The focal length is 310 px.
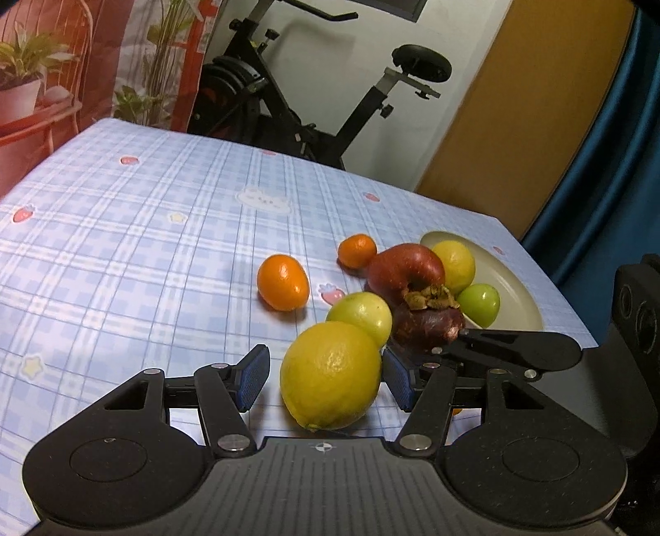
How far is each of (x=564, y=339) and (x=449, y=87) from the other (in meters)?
1.304

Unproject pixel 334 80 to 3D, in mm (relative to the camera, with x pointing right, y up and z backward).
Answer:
(43, 866, -1154)

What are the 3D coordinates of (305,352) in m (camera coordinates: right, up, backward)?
(-0.010, -0.037, -0.152)

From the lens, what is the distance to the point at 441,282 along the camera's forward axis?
0.822ft

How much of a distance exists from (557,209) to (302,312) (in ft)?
2.450

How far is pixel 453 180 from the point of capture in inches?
27.32

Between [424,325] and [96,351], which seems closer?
[96,351]

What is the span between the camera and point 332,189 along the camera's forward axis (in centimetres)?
43.3

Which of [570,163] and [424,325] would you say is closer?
[424,325]

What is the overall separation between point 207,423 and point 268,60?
1.535 meters

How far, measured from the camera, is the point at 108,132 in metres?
0.360

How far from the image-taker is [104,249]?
0.206 m

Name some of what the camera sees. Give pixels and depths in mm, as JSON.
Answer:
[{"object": "green fruit", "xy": [481, 304], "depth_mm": 267}, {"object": "red apple", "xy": [406, 264], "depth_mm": 247}, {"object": "cream plate", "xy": [507, 272], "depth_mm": 390}, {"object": "table", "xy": [124, 256], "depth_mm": 211}, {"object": "yellow-green fruit", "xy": [361, 316], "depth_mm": 199}, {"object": "dark mangosteen", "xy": [427, 326], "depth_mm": 208}]

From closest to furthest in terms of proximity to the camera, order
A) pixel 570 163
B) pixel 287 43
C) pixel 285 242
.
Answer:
pixel 285 242 < pixel 570 163 < pixel 287 43

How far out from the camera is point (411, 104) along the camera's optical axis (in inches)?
44.75

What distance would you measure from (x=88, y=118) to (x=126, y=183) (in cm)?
63.8

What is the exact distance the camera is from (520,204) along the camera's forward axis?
2.171 feet

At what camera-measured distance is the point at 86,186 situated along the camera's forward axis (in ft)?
0.825
